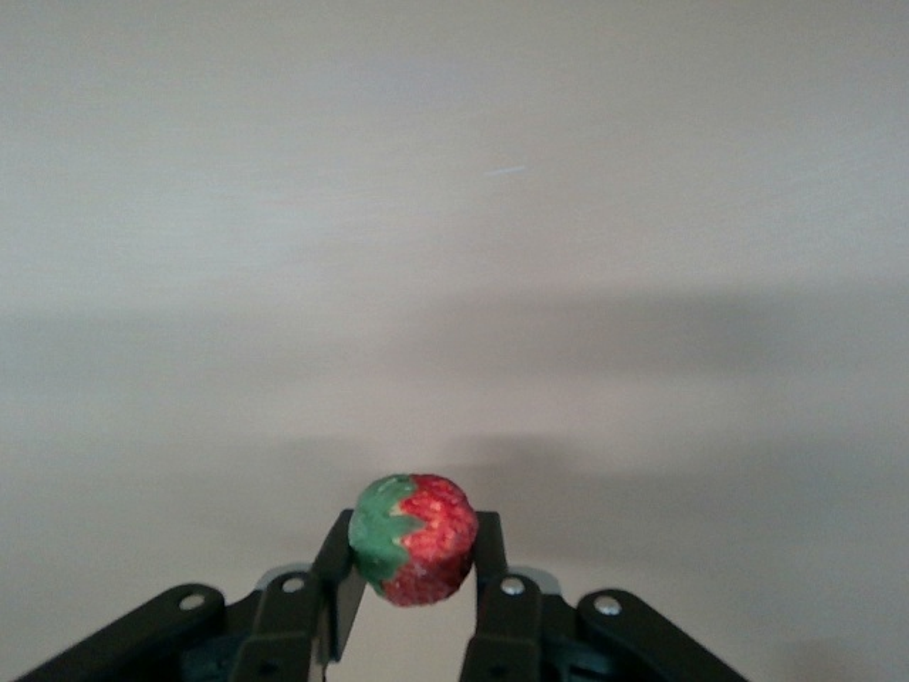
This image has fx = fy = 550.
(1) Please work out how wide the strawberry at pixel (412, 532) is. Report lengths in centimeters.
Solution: I'd estimate 3.1 centimeters.
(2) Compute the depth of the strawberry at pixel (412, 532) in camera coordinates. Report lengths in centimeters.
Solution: That's 13.2 centimeters.
